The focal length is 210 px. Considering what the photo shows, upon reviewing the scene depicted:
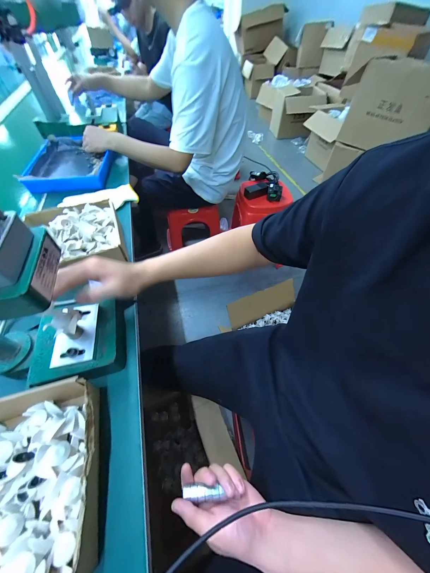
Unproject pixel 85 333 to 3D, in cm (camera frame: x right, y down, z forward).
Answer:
(-21.3, 7.7, 34.0)

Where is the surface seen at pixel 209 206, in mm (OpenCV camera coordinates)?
(-28, -439, 1133)

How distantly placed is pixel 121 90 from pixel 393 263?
1.34m

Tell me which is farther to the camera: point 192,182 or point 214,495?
point 192,182

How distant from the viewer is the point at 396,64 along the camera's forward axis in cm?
107.7

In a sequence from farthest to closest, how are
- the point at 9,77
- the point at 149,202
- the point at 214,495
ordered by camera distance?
the point at 9,77 > the point at 149,202 > the point at 214,495

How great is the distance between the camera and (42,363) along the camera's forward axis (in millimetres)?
319

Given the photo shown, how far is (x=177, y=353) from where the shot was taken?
623 mm

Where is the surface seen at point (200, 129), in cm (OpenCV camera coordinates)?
(-5.0, -55.2, 72.6)

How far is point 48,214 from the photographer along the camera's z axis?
0.49 metres

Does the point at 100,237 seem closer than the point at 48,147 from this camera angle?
Yes

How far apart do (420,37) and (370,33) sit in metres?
0.34

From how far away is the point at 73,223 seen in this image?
473 mm

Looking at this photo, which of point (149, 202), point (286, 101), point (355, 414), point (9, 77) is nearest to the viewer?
point (355, 414)

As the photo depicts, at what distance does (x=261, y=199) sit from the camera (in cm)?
109.9

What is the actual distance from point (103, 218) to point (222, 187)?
26.08 inches

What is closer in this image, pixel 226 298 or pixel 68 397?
pixel 68 397

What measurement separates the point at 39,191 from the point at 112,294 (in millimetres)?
586

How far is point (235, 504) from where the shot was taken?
30.2 centimetres

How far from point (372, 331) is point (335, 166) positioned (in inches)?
64.99

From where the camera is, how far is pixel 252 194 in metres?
1.07

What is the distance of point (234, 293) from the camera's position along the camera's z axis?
123.1cm

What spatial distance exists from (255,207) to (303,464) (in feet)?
3.38
